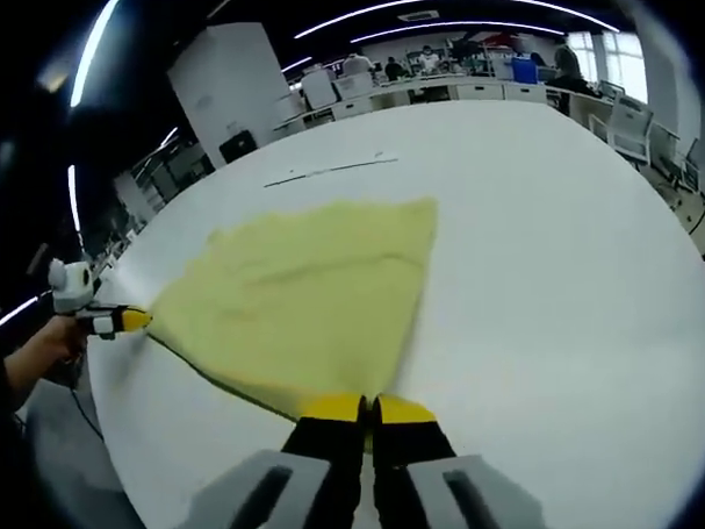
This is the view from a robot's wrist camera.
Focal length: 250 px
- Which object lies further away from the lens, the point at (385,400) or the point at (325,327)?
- the point at (325,327)
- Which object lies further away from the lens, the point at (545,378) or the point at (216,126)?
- the point at (216,126)
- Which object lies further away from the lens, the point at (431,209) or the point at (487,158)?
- the point at (487,158)
